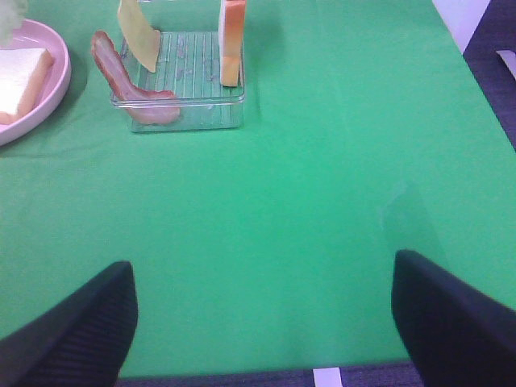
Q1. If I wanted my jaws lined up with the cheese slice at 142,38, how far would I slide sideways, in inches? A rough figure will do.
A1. About 5 in to the left.

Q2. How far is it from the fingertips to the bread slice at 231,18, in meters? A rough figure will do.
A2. It's 0.33 m.

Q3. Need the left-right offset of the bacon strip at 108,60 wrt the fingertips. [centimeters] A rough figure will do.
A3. Roughly 14 cm to the left.

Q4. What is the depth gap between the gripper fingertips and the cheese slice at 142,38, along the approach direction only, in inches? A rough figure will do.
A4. 16 in in the pointing direction.

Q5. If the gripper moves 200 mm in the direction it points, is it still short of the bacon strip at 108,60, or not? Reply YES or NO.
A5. YES.

